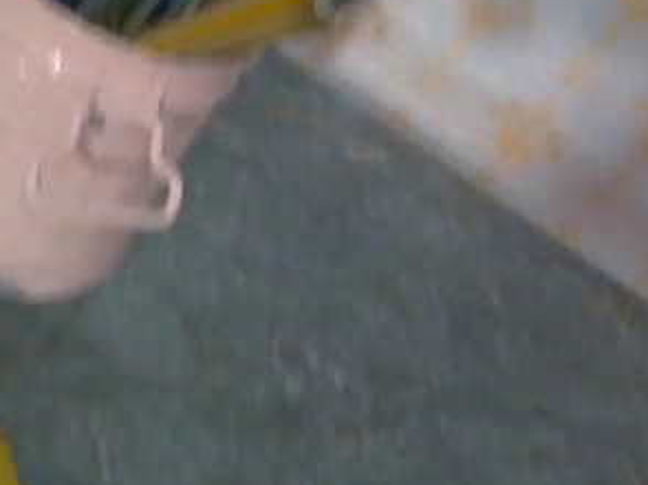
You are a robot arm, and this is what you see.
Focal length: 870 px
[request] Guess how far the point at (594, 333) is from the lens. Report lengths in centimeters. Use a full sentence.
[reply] Looking through the camera, the point at (594, 333) is about 51.2cm away.
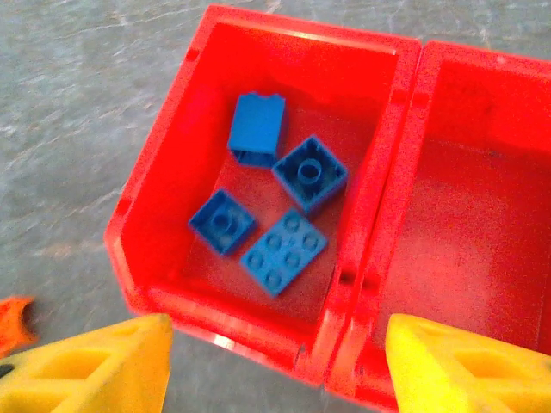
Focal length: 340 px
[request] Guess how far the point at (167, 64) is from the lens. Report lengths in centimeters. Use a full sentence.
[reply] Looking through the camera, the point at (167, 64) is about 28.2cm away.
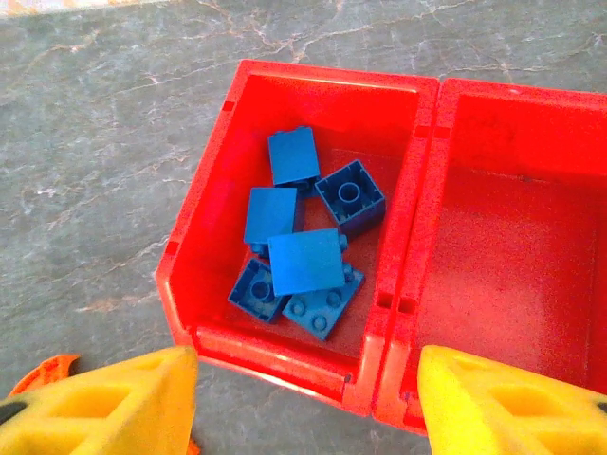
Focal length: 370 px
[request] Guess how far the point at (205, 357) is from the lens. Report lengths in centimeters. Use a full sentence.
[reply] Looking through the camera, the point at (205, 357) is about 21.9cm away.
